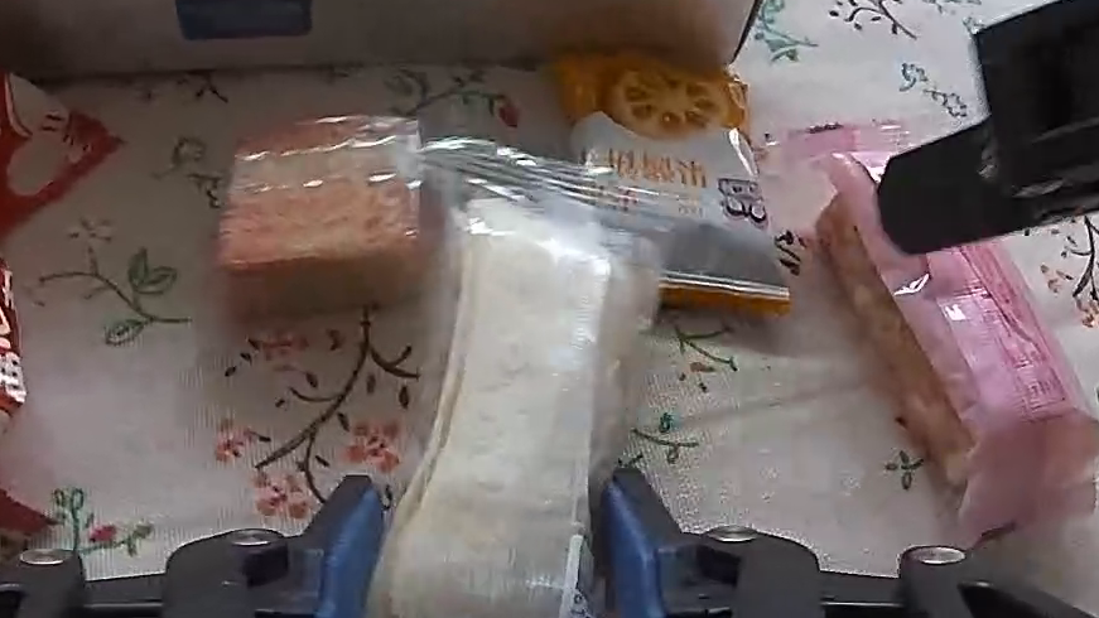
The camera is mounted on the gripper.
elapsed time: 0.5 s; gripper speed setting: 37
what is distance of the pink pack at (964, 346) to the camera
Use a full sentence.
Judging by eye, the pink pack at (964, 346) is 15.9 centimeters from the camera.
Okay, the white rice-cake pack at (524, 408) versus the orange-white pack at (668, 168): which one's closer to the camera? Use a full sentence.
For the white rice-cake pack at (524, 408) versus the orange-white pack at (668, 168), closer to the camera is the white rice-cake pack.
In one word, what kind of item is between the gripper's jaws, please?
Snack
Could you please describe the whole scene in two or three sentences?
Several wrapped snacks lie on a pale cloth printed with flowers and branches, including a white one, a pinkish block, an orange and white packet and a pink wrapper. A gripper with blue-lined jaws reaches in from the bottom edge, and another black mechanical part extends in from the right. Part of a pale box-like object is visible along the top, and red packaging shows at the left edge.
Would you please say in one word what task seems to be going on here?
Grasping
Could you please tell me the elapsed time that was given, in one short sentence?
The elapsed time given is 0.5 s.
